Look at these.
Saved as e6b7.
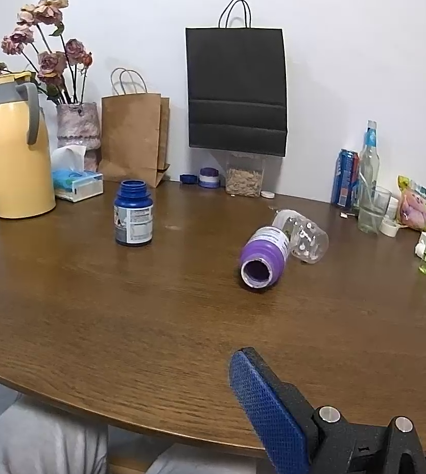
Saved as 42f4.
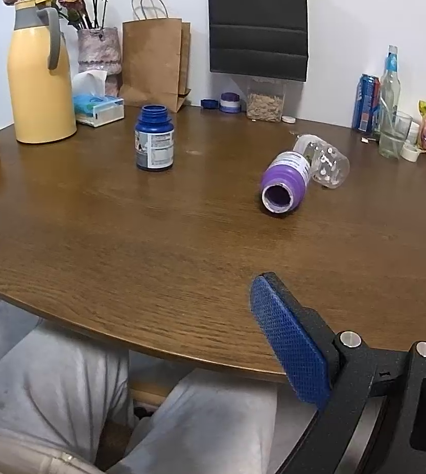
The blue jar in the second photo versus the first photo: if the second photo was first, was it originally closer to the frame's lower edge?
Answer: No.
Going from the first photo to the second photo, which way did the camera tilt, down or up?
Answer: Down.
